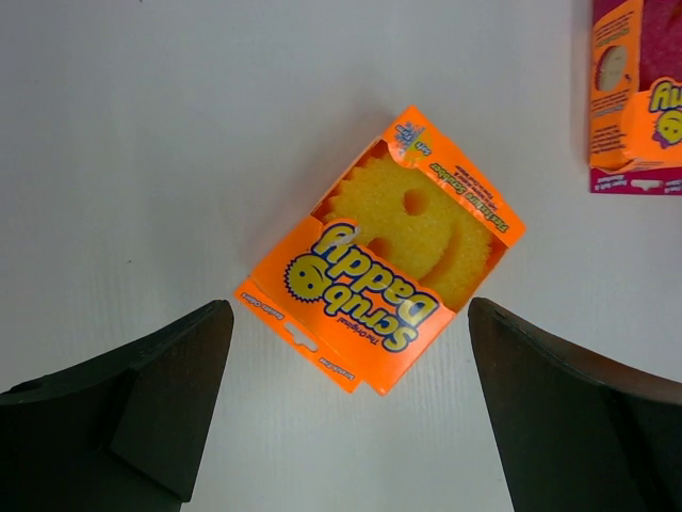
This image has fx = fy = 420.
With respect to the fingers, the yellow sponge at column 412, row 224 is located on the right.
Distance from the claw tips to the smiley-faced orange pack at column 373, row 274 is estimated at 84mm.
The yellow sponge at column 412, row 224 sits 240mm from the camera.
